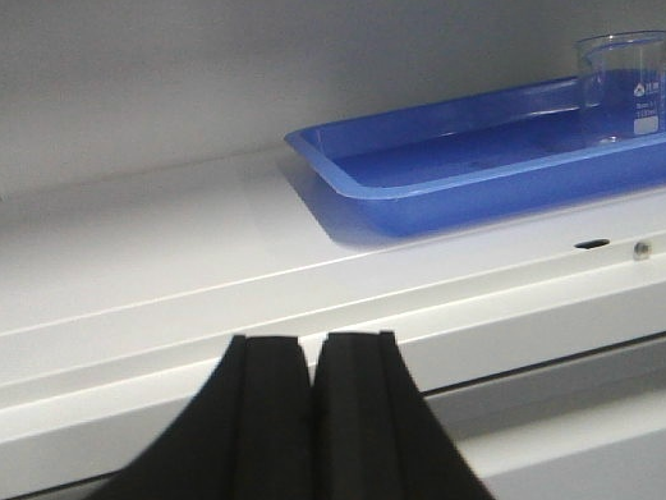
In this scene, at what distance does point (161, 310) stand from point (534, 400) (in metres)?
0.176

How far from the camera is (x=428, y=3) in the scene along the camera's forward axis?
659 millimetres

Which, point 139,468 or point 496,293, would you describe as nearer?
point 139,468

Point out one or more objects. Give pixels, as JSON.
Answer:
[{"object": "beaker", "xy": [621, 87]}, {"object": "tray", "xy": [428, 180]}]

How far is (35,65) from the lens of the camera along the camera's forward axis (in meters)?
0.593

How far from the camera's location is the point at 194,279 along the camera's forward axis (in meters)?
0.339

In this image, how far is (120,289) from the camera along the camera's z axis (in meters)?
0.341

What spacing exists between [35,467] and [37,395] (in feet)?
0.098

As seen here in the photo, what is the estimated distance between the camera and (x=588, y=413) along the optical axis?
0.979 feet

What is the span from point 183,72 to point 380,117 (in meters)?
0.212

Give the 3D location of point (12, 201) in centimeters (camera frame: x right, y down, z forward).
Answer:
(-31.3, -4.8, 61.0)

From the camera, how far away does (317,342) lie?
0.270 m

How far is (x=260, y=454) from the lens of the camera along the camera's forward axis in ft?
0.270

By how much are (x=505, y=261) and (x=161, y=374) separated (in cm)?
16.1

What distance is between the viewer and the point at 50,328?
307 mm

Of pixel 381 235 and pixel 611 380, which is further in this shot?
pixel 381 235

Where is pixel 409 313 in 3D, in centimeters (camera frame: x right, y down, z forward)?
(3.4, 2.8, 28.1)

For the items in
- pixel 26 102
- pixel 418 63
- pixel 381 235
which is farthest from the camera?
pixel 418 63
